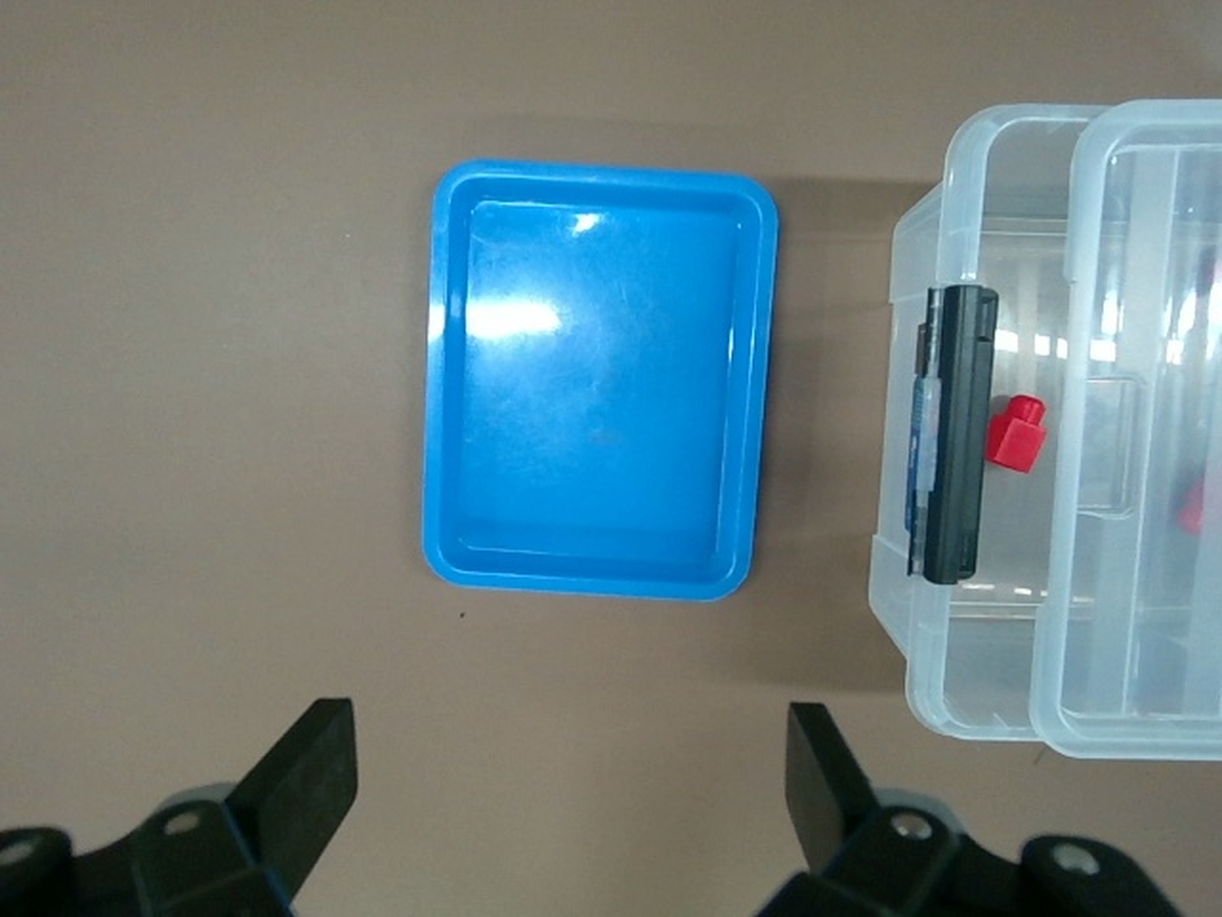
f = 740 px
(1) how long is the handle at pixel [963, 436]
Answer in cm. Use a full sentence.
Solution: Taking its longest dimension, the handle at pixel [963, 436] measures about 17.7 centimeters.
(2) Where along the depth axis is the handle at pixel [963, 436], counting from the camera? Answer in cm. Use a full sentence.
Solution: The handle at pixel [963, 436] is at a depth of 43.1 centimeters.
